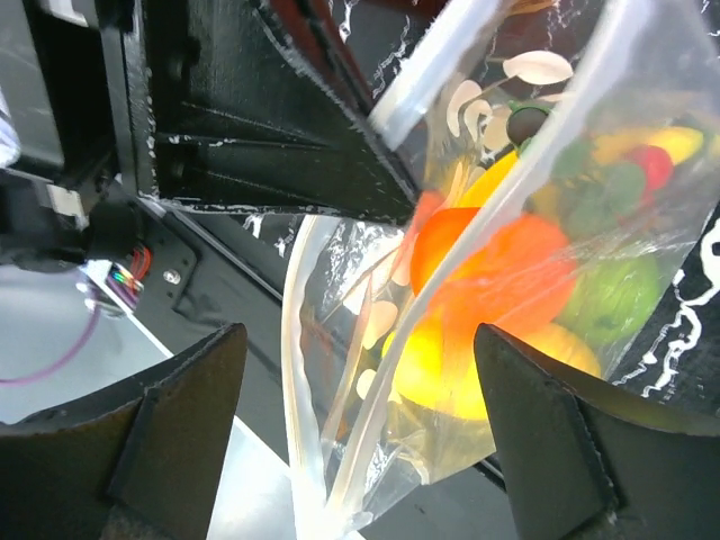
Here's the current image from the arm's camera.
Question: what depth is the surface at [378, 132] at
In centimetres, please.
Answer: approximately 12.7 cm

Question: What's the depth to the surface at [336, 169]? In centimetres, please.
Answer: approximately 13.0 cm

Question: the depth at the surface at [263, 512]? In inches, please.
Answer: approximately 16.7 in

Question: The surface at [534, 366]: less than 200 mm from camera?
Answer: yes

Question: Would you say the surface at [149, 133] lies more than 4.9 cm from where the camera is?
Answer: yes

